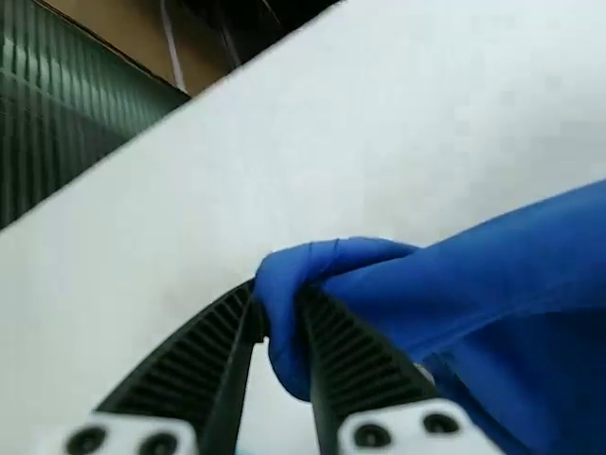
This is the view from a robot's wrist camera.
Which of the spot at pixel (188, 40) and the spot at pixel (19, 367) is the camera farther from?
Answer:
spot at pixel (188, 40)
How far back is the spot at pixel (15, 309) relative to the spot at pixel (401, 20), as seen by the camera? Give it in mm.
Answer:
86
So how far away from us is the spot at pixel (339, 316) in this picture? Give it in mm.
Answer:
111
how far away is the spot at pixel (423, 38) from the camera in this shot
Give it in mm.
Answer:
280
